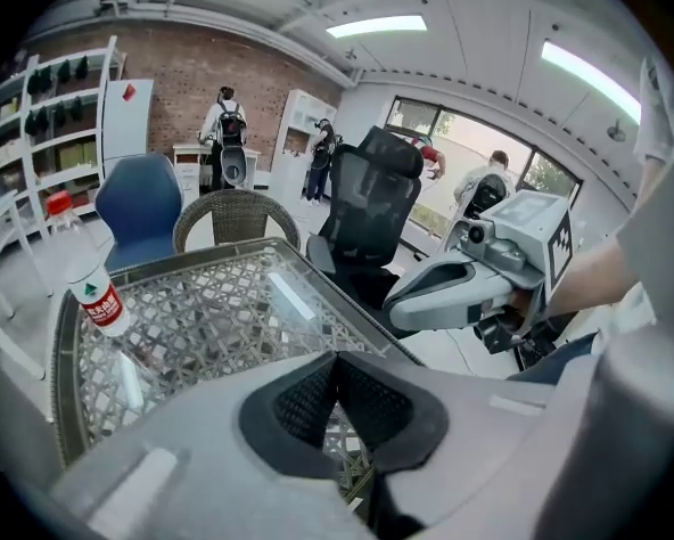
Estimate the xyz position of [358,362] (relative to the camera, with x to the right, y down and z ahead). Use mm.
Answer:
(12, 52, 89)

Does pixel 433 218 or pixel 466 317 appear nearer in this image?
pixel 466 317

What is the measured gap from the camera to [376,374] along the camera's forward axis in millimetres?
73

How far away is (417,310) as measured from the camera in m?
0.121

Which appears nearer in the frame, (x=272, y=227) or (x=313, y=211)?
(x=272, y=227)

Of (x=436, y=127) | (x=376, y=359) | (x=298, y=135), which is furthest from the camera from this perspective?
(x=298, y=135)

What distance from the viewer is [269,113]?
2200 mm

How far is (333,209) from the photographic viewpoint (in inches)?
30.99

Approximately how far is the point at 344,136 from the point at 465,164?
2.460 meters

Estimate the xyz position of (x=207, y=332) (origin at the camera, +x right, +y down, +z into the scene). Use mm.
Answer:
(-227, 111, 250)

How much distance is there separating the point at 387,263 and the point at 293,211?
7.570 ft

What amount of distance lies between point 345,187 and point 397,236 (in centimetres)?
41.0

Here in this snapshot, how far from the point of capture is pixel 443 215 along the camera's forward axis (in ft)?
8.730

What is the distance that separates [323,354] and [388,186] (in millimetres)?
883

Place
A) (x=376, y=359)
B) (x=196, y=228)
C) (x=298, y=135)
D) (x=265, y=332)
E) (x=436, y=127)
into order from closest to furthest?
1. (x=376, y=359)
2. (x=265, y=332)
3. (x=196, y=228)
4. (x=436, y=127)
5. (x=298, y=135)

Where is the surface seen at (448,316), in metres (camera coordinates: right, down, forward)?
(0.085, 0.036, 0.116)

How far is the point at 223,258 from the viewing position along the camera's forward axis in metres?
0.396

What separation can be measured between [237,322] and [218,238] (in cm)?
66.5

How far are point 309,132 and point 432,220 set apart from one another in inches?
114.15

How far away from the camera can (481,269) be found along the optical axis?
0.422ft

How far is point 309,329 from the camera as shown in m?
0.330

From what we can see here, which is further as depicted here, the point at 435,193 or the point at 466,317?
the point at 435,193

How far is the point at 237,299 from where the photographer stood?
0.325 meters
